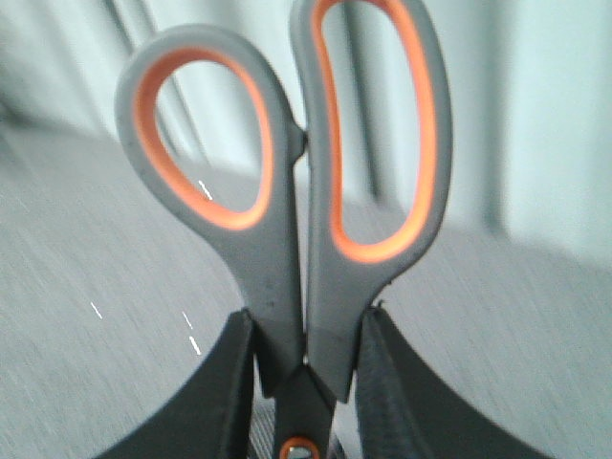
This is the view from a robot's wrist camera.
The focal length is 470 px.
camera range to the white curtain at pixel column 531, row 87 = 0.386 m.
